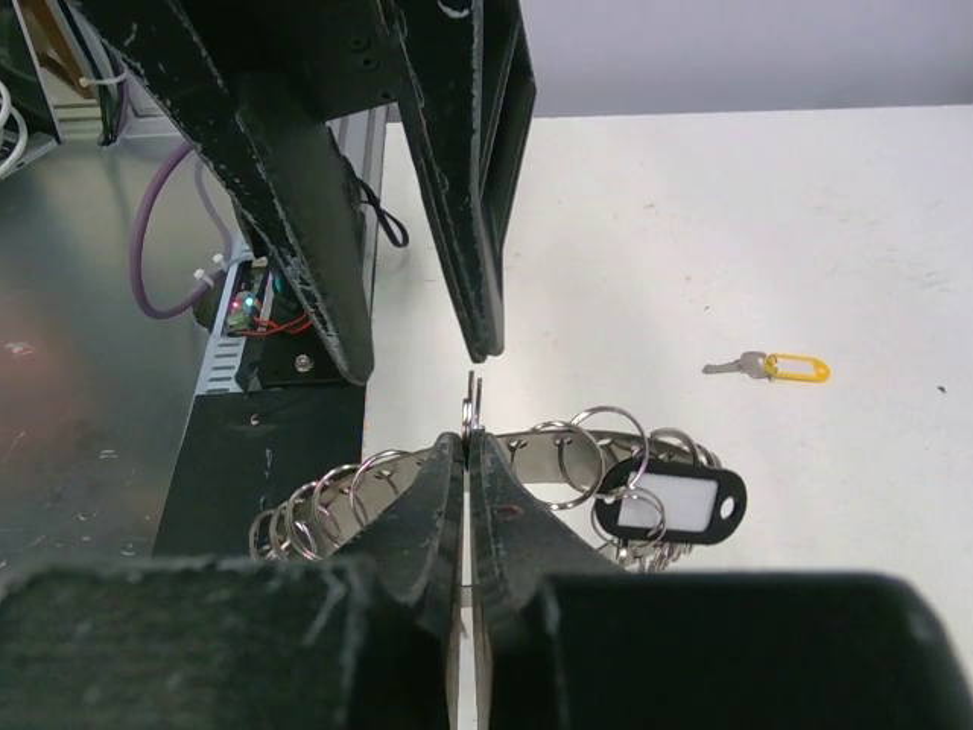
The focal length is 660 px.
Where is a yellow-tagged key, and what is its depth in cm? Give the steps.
Location: (801, 368)
Edge pixels: (763, 365), (828, 371)
Size in pixels = sqrt((828 - 763)^2 + (371 - 365)^2) = 65 px
True size ≈ 4.9 cm
Distance = focal length * true size / size in pixels = 660 * 4.9 / 65 = 49.8 cm
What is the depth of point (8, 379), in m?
0.497
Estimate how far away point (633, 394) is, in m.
0.477
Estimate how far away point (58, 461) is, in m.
0.451
